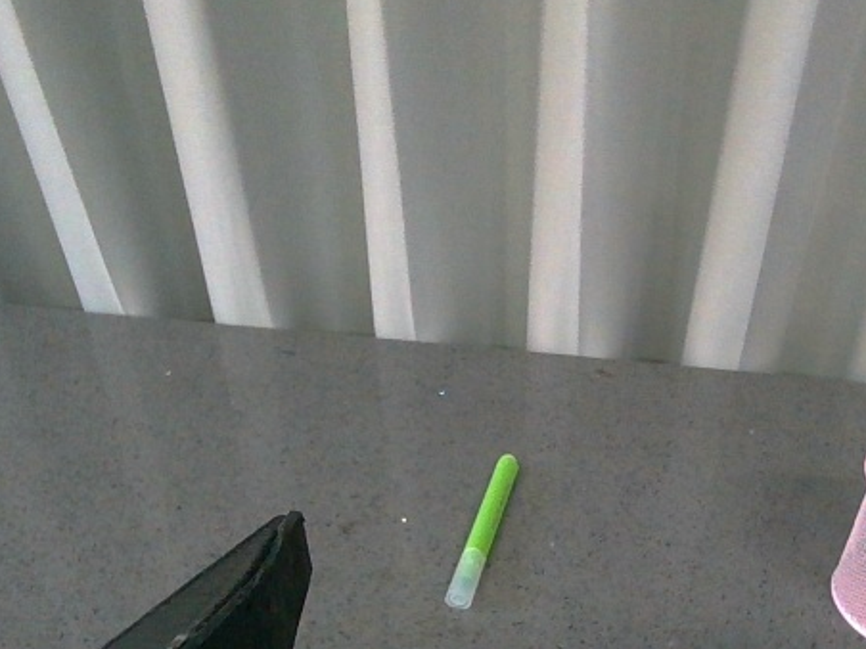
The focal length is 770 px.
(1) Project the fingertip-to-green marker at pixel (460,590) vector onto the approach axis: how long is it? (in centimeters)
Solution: Approximately 24.9 centimetres.
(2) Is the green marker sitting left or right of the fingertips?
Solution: Left.
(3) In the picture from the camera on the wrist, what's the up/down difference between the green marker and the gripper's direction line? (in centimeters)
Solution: Down: 25.6 centimetres.
